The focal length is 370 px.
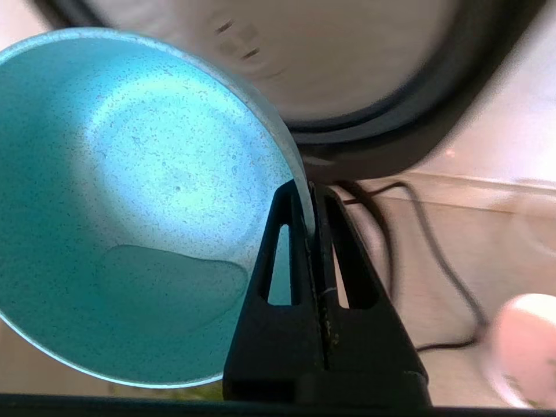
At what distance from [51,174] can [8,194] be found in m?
0.017

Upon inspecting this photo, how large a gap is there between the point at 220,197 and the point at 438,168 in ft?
1.324

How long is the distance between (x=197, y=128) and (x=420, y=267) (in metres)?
0.410

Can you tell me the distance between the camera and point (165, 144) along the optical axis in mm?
152

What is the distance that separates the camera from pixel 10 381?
0.215 meters

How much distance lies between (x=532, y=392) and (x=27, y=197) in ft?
1.576

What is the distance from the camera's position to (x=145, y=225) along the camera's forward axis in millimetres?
166

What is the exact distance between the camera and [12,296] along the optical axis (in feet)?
0.408

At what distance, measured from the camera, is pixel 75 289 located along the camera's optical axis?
0.146m

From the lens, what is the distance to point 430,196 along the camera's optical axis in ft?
1.737

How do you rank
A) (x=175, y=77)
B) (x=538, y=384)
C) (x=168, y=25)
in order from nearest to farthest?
(x=175, y=77), (x=168, y=25), (x=538, y=384)

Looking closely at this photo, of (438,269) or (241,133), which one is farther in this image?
(438,269)

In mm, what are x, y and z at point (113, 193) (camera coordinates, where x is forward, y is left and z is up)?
(158, 71, 7)

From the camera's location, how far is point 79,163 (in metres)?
0.148

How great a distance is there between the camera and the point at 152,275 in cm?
16.6

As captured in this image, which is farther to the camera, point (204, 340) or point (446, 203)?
point (446, 203)

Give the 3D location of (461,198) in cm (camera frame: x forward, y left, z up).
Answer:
(52.8, -25.8, 1.4)

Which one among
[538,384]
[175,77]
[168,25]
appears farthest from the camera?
[538,384]

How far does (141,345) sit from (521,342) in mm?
431

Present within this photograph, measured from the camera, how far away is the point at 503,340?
416 millimetres

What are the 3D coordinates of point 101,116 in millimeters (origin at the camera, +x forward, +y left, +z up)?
(142, 68, 36)

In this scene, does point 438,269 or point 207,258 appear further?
point 438,269
